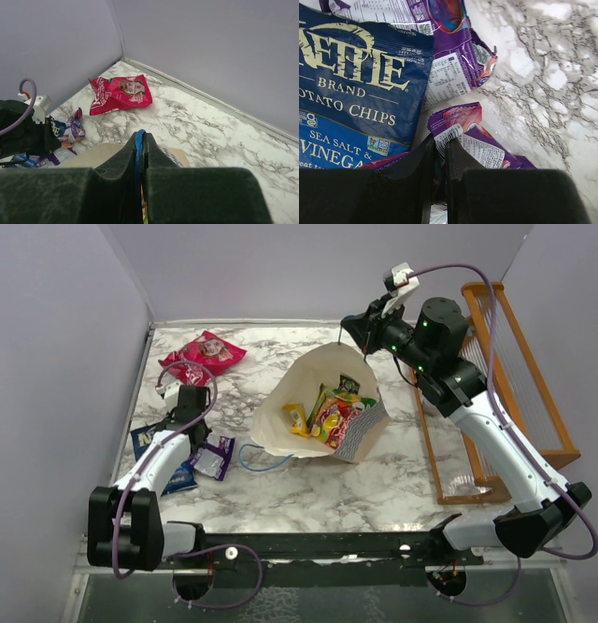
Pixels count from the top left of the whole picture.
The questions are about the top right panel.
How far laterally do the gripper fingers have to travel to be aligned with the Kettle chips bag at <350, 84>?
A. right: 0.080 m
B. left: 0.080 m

B.

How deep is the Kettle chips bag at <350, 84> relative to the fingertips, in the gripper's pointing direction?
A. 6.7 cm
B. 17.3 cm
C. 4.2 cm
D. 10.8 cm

C.

